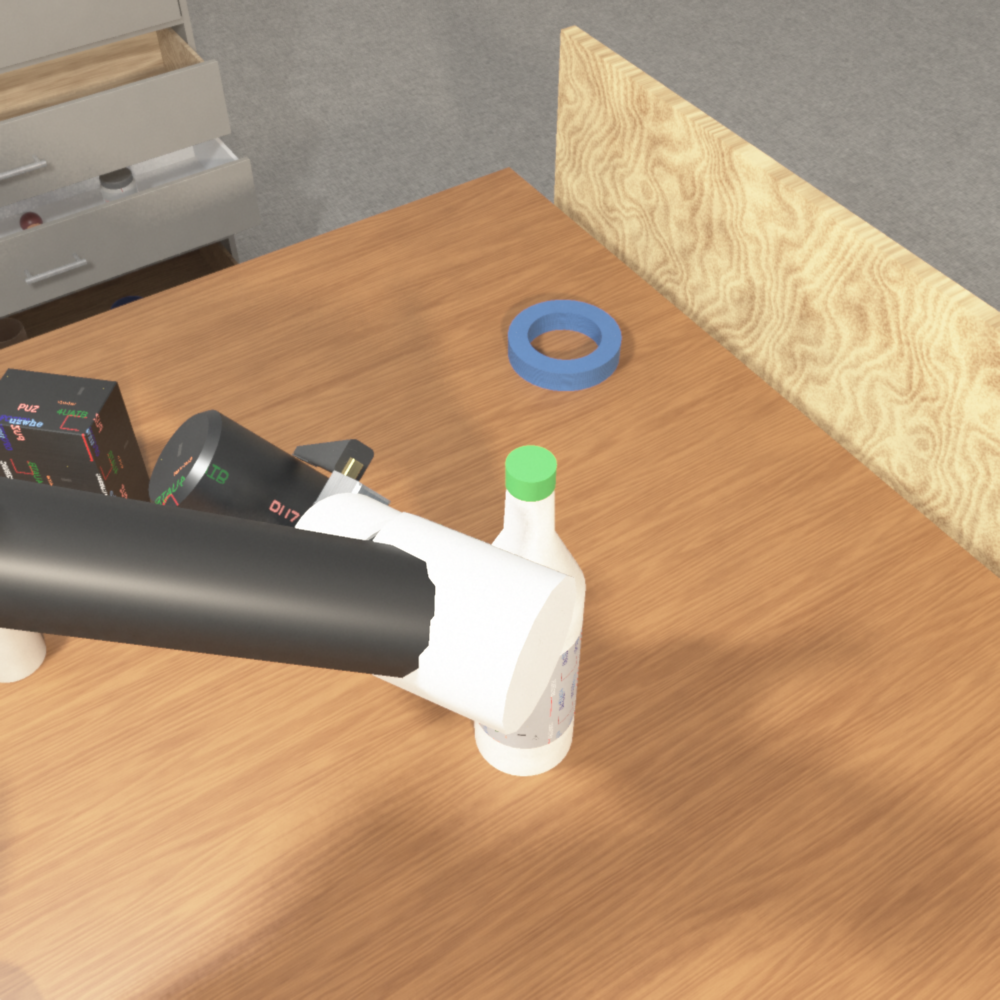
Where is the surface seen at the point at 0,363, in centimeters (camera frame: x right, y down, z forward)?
(-51.3, -14.0, 119.0)

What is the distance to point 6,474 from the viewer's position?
0.945m

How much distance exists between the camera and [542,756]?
0.859m

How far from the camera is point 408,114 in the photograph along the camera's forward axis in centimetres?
321.1

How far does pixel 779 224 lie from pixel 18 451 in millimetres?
753

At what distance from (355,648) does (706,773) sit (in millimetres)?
430

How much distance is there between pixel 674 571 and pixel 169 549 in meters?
0.588

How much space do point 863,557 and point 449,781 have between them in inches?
16.46

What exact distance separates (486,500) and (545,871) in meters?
0.358

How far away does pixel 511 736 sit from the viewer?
32.88 inches

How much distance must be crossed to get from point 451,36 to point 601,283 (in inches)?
99.89

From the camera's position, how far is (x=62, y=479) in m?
0.937

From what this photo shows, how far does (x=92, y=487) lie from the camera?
938 mm

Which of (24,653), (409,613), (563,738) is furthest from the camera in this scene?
(24,653)

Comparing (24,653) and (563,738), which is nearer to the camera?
(563,738)

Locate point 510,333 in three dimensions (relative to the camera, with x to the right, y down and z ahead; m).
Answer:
(0.011, -0.170, 1.184)

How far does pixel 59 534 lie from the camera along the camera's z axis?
48.1 centimetres

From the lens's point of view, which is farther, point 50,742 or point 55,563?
point 50,742

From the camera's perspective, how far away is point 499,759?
867mm

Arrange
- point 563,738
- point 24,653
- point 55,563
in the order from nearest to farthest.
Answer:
1. point 55,563
2. point 563,738
3. point 24,653

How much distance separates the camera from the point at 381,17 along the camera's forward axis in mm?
3599

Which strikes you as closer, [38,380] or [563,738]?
[563,738]

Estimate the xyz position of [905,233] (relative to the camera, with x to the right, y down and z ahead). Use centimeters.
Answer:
(99.2, -65.2, 283.5)
